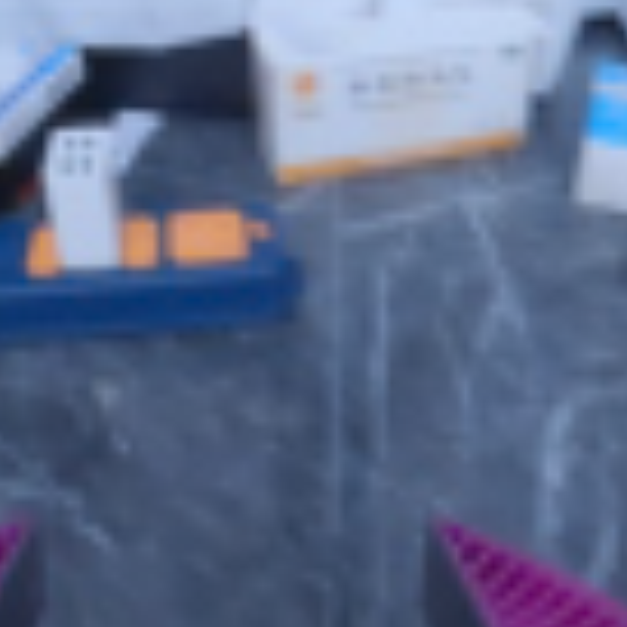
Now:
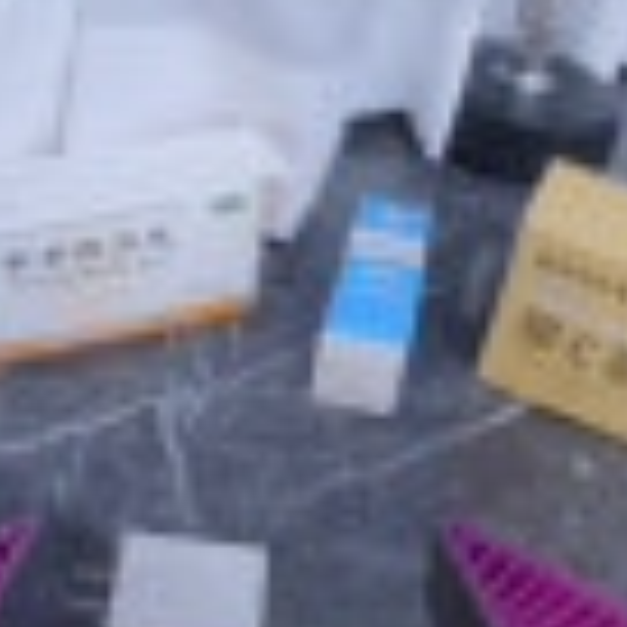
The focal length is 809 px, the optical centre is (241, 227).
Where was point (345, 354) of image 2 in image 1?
[604, 159]
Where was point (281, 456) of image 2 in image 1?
[560, 235]
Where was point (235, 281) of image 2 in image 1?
[511, 117]
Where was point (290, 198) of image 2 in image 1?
[548, 58]
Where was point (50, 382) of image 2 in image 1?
[376, 189]
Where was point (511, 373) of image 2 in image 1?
out of view
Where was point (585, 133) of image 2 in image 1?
out of view
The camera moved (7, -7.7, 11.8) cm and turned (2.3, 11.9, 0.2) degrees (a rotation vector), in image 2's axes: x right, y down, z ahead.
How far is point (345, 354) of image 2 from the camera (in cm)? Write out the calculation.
Same point in image 1: (604, 159)
Lens distortion: too large to triangulate
Depth ~ 35.4 cm
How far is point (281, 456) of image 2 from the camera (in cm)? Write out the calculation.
Same point in image 1: (560, 235)
Lens distortion: too large to triangulate
Depth ~ 34.3 cm
